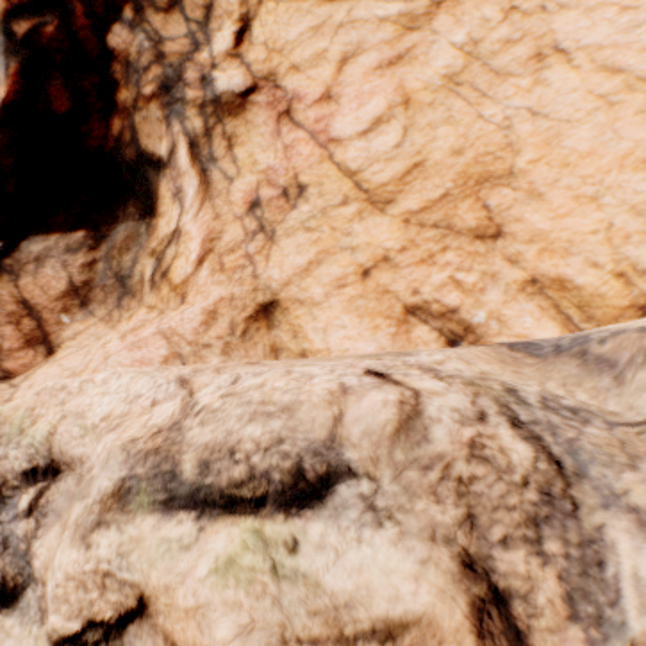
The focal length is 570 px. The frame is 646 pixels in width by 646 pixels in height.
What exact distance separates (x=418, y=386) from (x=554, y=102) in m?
7.91

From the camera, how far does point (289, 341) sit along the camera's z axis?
783cm

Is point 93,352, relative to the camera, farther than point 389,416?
Yes

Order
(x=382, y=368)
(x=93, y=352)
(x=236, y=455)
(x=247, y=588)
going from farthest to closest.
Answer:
(x=93, y=352) → (x=382, y=368) → (x=236, y=455) → (x=247, y=588)

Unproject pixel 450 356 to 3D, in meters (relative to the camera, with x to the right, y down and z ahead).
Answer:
(0.72, 0.22, 3.51)

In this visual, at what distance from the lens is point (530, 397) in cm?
286

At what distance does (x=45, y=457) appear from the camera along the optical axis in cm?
396

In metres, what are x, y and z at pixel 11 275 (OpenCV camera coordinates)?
(-5.51, -0.84, 9.66)

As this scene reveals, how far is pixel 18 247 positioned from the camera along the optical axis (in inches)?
400

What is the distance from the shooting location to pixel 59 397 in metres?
4.26

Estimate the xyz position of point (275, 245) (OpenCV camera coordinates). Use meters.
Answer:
(-0.77, -1.11, 8.93)

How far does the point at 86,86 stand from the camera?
10.9 m

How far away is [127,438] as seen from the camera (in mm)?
3418

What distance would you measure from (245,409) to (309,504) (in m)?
0.64

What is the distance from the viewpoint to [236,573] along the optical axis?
97.5 inches

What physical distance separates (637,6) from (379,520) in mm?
9866

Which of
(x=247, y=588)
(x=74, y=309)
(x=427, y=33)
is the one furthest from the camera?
(x=427, y=33)

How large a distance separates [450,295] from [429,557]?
5780mm

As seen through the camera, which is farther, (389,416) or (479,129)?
(479,129)

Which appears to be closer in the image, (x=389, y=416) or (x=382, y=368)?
(x=389, y=416)

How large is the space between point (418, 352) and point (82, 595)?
8.22 feet

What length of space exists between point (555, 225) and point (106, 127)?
7858 millimetres

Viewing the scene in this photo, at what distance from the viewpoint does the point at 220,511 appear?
9.02ft
